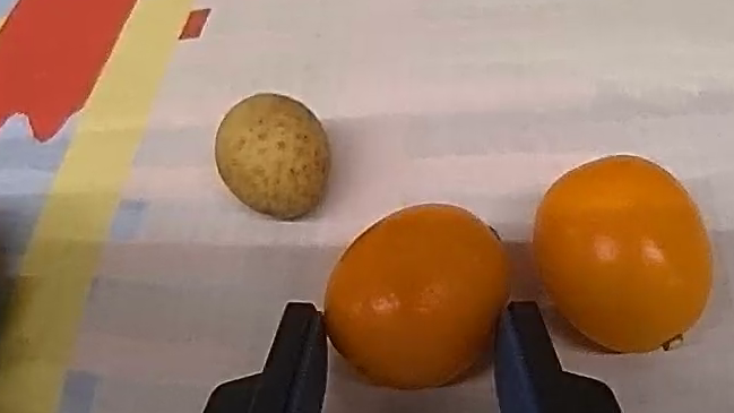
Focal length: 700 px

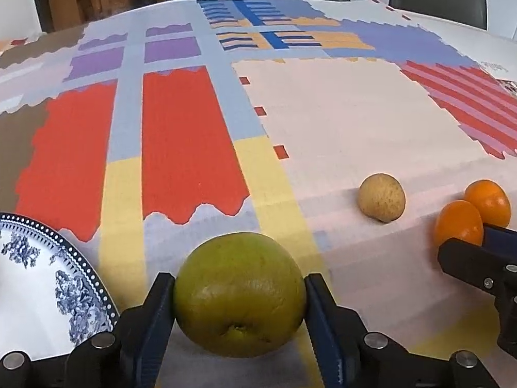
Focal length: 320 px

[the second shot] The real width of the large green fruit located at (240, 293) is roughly 4.4 centimeters.
